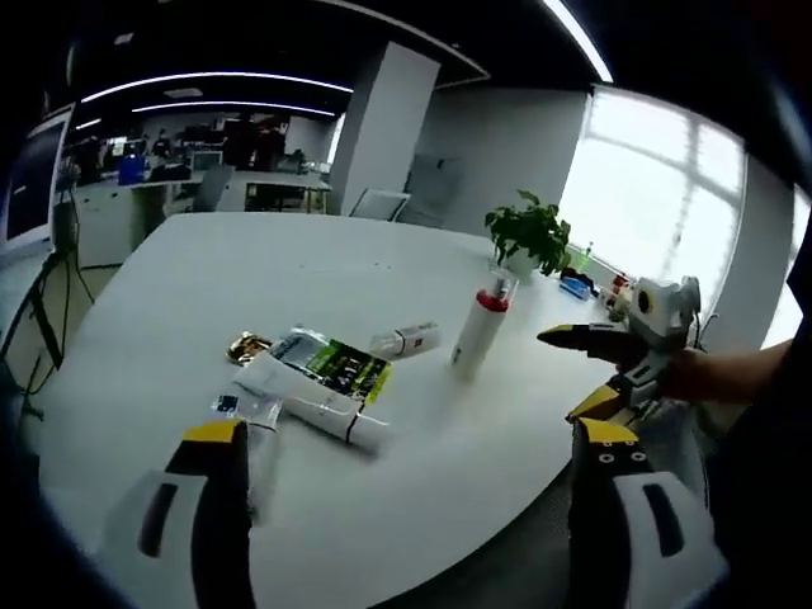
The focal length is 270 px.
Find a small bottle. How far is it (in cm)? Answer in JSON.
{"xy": [491, 303], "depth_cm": 33.1}
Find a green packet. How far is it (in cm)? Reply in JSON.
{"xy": [348, 371], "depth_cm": 33.5}
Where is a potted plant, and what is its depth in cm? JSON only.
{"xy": [530, 237], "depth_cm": 91.8}
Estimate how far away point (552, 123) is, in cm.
205.0
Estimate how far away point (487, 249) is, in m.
1.351
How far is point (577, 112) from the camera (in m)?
1.791
